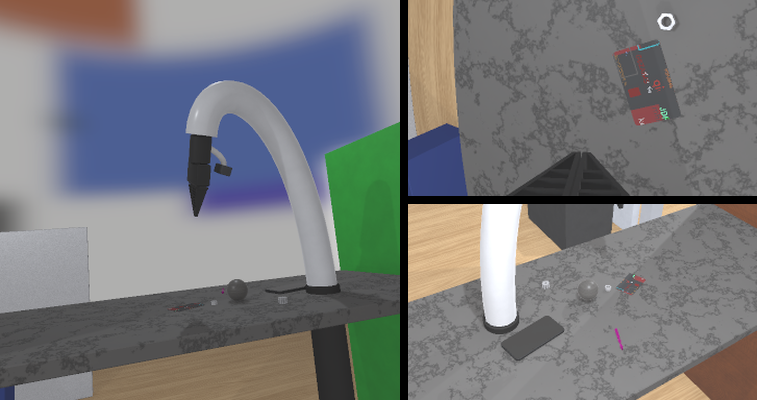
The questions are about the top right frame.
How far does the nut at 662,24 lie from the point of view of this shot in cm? 31.2
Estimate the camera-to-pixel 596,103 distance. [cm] 37.8
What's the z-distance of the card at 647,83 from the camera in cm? 34.2
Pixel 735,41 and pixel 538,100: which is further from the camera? pixel 538,100
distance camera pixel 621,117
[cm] 36.8
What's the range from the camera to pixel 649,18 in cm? 32.2
